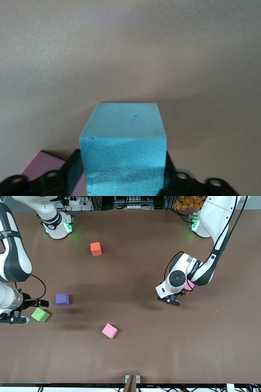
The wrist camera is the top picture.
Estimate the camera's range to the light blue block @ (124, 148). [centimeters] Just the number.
11.4

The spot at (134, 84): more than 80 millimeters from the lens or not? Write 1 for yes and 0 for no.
1

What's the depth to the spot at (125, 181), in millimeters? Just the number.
123

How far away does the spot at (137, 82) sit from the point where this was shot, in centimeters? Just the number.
15.7

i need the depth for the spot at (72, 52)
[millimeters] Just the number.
150

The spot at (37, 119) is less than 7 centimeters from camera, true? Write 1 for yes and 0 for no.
0

